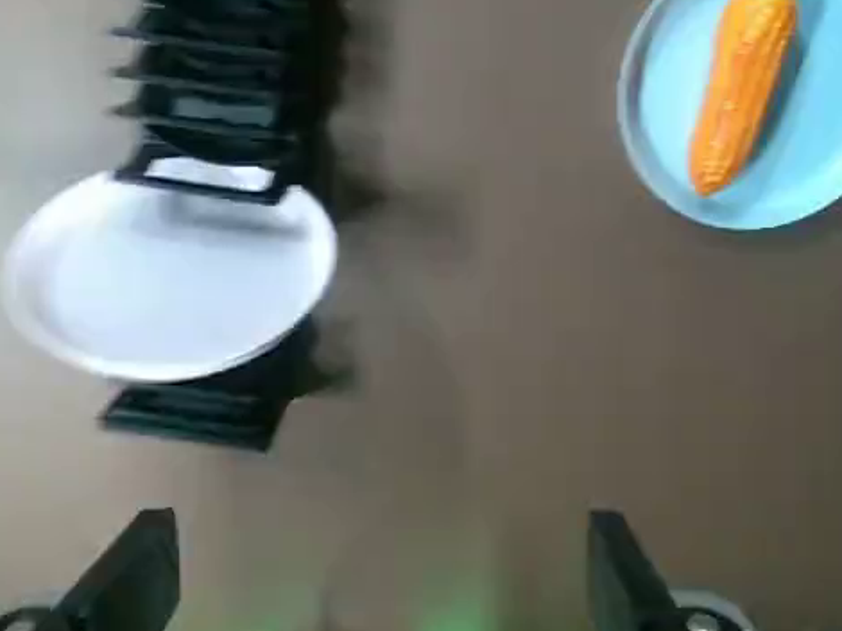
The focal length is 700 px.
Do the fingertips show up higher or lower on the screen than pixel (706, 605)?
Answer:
Higher.
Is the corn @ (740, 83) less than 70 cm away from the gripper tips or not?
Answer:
Yes.
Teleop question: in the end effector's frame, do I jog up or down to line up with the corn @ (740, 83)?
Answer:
Up.
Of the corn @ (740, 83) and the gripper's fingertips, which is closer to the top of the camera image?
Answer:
The corn @ (740, 83).
